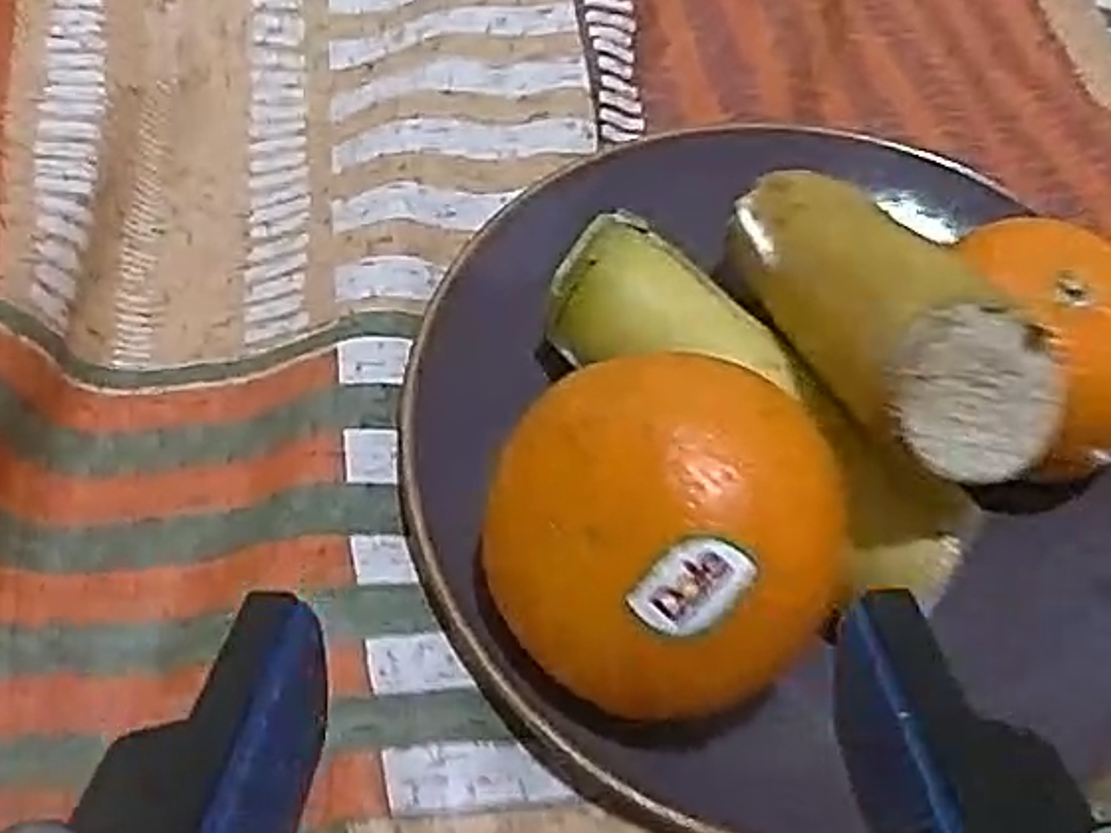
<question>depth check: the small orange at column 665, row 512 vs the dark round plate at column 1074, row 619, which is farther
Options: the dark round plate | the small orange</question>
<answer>the dark round plate</answer>
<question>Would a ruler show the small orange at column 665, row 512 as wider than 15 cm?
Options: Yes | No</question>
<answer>No</answer>
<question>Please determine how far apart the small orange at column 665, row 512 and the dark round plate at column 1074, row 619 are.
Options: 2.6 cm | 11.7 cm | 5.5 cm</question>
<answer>11.7 cm</answer>
